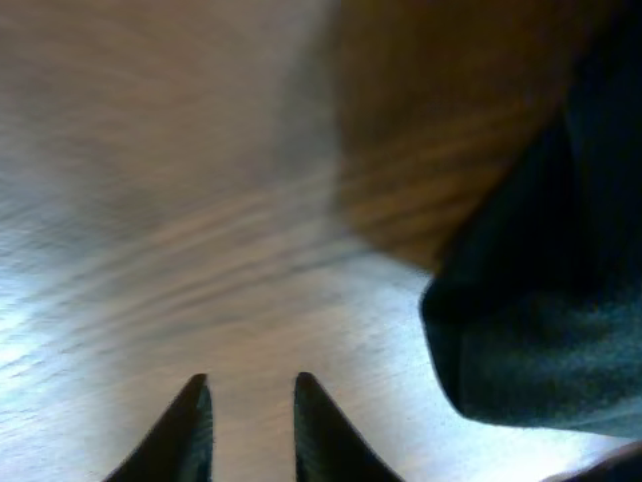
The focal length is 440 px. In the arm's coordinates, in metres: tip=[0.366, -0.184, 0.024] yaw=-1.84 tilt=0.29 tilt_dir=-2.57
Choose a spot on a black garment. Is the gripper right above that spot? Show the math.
Black garment: at (554, 300)
Going straight down, the gripper lands at: (228, 292)
Error right in the picture: about 0.070 m
Error up in the picture: about 0.015 m
Picture right, in the arm's axes = (cos(yaw), sin(yaw)) = (cos(-1.84), sin(-1.84)) = (-0.266, -0.964)
Picture up, in the arm's axes = (-sin(yaw), cos(yaw)) = (0.964, -0.266)
Move = error right * picture right + error up * picture up = 0.070 * (-0.266, -0.964) + 0.015 * (0.964, -0.266) = (-0.004, -0.071) m
Target = tip + move = (0.366, -0.184) + (-0.004, -0.071) = (0.362, -0.255) m
Length of the move = sqrt((-0.004)^2 + (-0.071)^2) = 0.071 m
Lined up (within 0.02 m)? 0.071 >= 0.02, so no
